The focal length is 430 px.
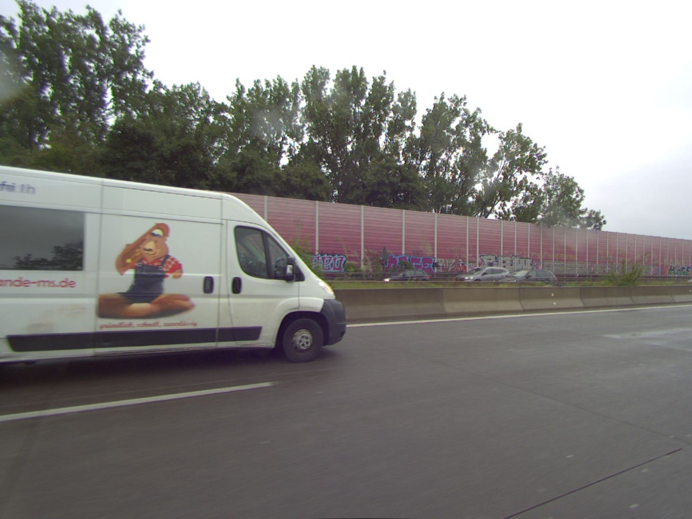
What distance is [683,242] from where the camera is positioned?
59.0 metres

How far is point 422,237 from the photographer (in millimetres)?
37495

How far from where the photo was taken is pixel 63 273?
5127mm

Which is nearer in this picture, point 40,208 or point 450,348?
point 40,208

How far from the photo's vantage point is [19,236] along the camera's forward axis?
4.92m

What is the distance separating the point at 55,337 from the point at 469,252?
1505 inches

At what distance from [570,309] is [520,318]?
3.92 m

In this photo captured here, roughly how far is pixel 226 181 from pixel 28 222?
2860cm

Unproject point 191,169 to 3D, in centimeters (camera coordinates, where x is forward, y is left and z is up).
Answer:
(3248, 1148, 647)

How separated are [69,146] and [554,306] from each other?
1240 inches

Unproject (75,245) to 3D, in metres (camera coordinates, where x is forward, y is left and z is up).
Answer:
(5.23, 3.20, 0.17)

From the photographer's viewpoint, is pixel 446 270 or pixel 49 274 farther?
pixel 446 270

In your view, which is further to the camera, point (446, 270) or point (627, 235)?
point (627, 235)

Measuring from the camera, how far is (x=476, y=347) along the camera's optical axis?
7.49m

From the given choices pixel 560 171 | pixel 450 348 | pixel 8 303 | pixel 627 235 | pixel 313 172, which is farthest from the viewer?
pixel 627 235

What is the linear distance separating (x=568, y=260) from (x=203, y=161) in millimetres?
39323

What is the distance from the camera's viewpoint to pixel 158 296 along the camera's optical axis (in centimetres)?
559

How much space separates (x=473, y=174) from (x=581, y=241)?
50.3 feet

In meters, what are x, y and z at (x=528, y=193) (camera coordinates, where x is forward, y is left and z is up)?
(46.70, -20.52, 7.12)

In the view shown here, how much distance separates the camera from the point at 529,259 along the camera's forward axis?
44055mm

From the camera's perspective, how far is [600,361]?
6.44 meters

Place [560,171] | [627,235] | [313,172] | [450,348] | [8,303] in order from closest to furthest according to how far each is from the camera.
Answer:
1. [8,303]
2. [450,348]
3. [313,172]
4. [560,171]
5. [627,235]

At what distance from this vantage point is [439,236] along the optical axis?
3836cm
